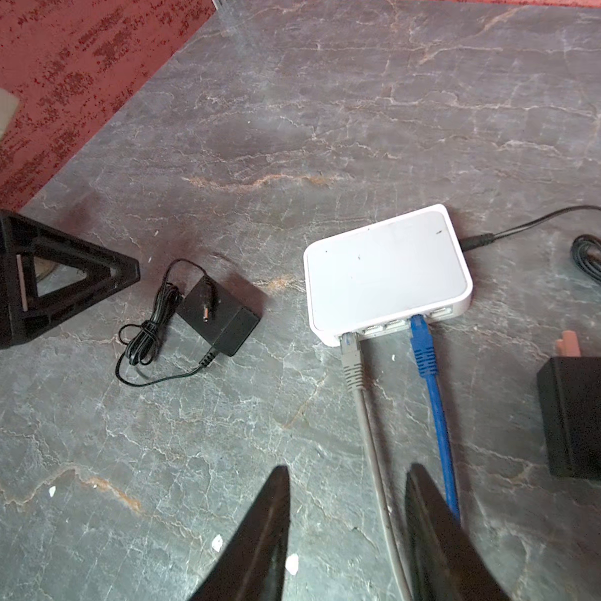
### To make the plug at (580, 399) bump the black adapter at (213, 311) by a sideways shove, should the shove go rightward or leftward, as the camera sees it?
leftward

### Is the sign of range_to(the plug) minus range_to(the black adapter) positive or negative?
negative

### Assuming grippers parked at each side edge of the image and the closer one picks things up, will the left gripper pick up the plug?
no

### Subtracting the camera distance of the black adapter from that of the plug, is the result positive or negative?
negative

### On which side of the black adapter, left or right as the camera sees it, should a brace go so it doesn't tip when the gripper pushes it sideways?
left

